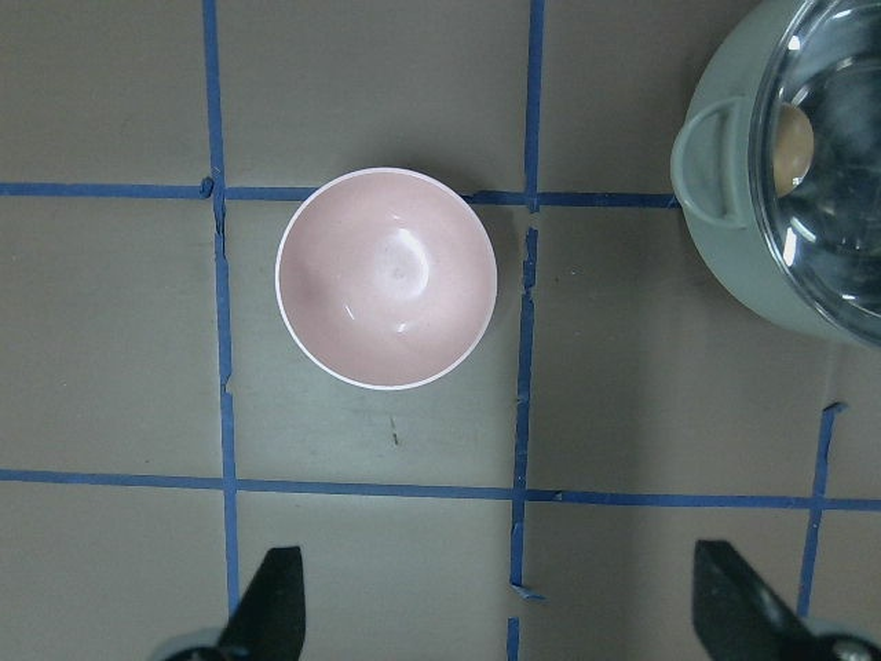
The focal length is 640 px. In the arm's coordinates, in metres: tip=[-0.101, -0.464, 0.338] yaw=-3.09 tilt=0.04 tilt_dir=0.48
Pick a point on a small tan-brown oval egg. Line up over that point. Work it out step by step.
Small tan-brown oval egg: at (793, 145)
Going straight down, the gripper lands at: (477, 349)
Offset right in the picture ≈ 0.196 m
Offset up in the picture ≈ 0.138 m
Picture right, in the arm's axes = (cos(yaw), sin(yaw)) = (cos(-3.09), sin(-3.09)) = (-0.999, -0.052)
Picture up, in the arm's axes = (-sin(yaw), cos(yaw)) = (0.052, -0.999)
Move = offset right * picture right + offset up * picture up = 0.196 * (-0.999, -0.052) + 0.138 * (0.052, -0.999) = (-0.189, -0.148) m
New position = tip + move = (-0.101, -0.464) + (-0.189, -0.148) = (-0.290, -0.612) m
Length of the move = sqrt((-0.189)^2 + (-0.148)^2) = 0.240 m
Lined up already (within 0.02 m)? 0.240 >= 0.02, so no
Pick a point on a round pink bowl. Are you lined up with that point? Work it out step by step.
Round pink bowl: at (387, 260)
Going straight down, the gripper lands at: (477, 349)
Offset right in the picture ≈ -0.067 m
Offset up in the picture ≈ 0.071 m
Picture right, in the arm's axes = (cos(yaw), sin(yaw)) = (cos(-3.09), sin(-3.09)) = (-0.999, -0.052)
Picture up, in the arm's axes = (-sin(yaw), cos(yaw)) = (0.052, -0.999)
Move = offset right * picture right + offset up * picture up = -0.067 * (-0.999, -0.052) + 0.071 * (0.052, -0.999) = (0.071, -0.067) m
New position = tip + move = (-0.101, -0.464) + (0.071, -0.067) = (-0.030, -0.531) m
Length of the move = sqrt(0.071^2 + (-0.067)^2) = 0.098 m
Lined up (within 0.02 m)? 0.098 >= 0.02, so no
